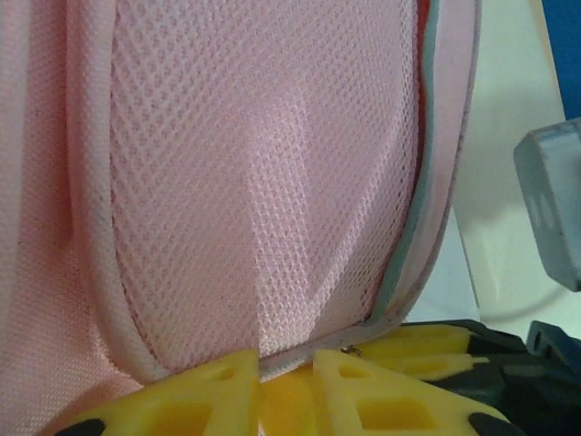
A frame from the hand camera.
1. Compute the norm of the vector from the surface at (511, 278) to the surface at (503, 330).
7.4 centimeters
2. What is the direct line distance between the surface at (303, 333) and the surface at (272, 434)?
3.2 centimeters
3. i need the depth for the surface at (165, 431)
6.9 centimeters
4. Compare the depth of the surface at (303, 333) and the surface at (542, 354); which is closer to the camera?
the surface at (303, 333)
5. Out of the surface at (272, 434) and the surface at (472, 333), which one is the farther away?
the surface at (472, 333)
